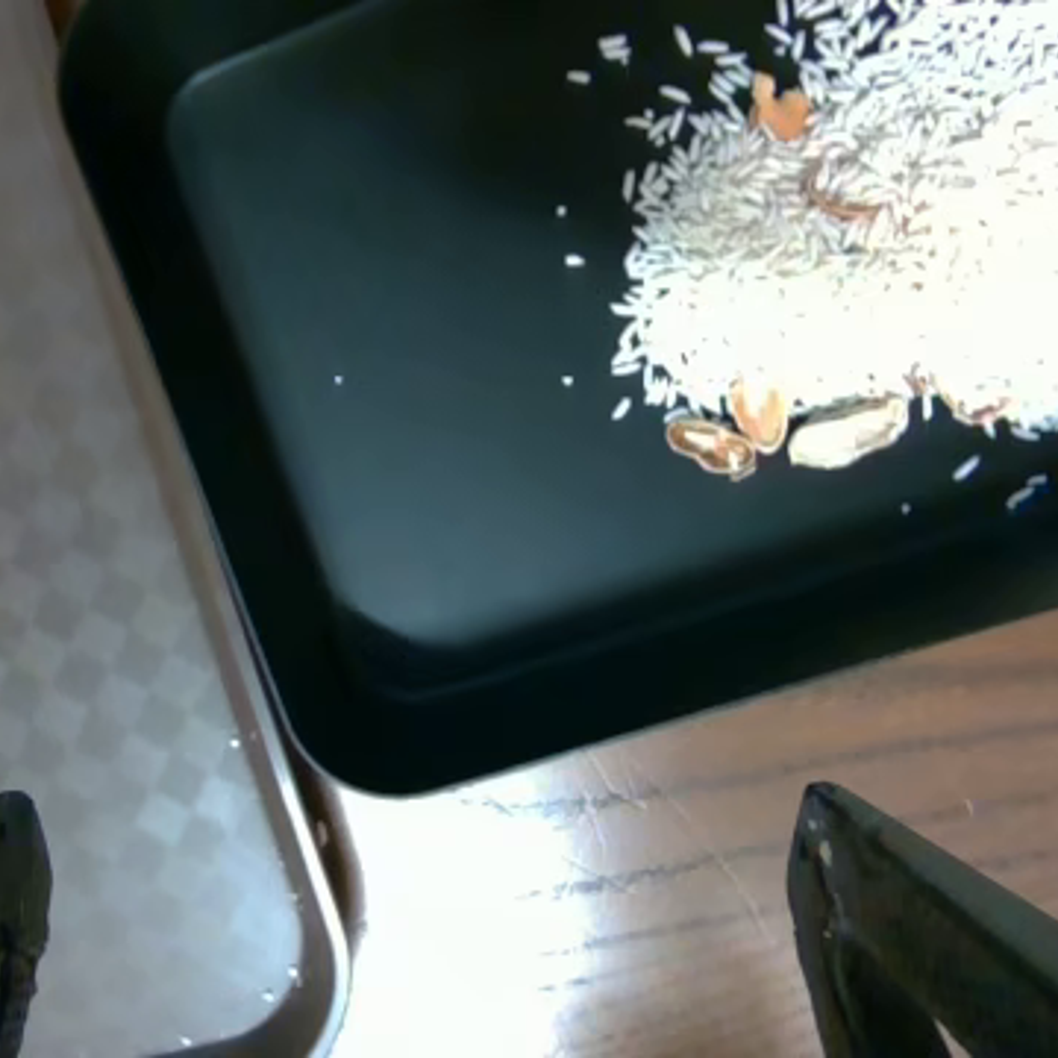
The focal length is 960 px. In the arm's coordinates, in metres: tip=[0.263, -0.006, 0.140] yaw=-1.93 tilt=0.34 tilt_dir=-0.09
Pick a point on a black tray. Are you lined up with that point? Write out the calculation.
Black tray: at (521, 589)
Where the gripper would land: (457, 602)
Gap right in the image ≈ 0.016 m
Gap up in the image ≈ 0.003 m
Image right, in the arm's axes = (cos(yaw), sin(yaw)) = (cos(-1.93), sin(-1.93)) = (-0.352, -0.936)
Image up, in the arm's axes = (-sin(yaw), cos(yaw)) = (0.936, -0.352)
Move = gap right × image right + gap up × image up = 0.016 × (-0.352, -0.936) + 0.003 × (0.936, -0.352) = (-0.003, -0.016) m
New position = tip + move = (0.263, -0.006) + (-0.003, -0.016) = (0.260, -0.022) m
Length of the move = √((-0.003)² + (-0.016)²) = 0.016 m
Lined up (within 0.02 m)? 0.016 < 0.02, so yes
